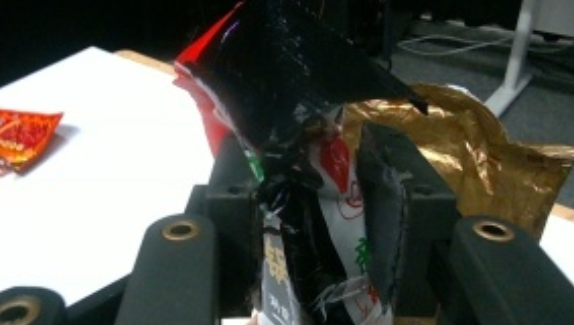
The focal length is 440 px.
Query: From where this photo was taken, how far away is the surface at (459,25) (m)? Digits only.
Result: 2.08
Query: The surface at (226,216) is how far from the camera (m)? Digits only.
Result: 0.08
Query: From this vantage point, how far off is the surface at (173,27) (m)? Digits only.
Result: 1.66
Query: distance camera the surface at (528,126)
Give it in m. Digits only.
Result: 1.47
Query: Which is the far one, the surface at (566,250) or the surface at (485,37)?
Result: surface at (485,37)
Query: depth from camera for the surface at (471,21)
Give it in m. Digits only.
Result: 2.04
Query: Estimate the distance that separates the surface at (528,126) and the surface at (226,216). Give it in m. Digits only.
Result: 1.61
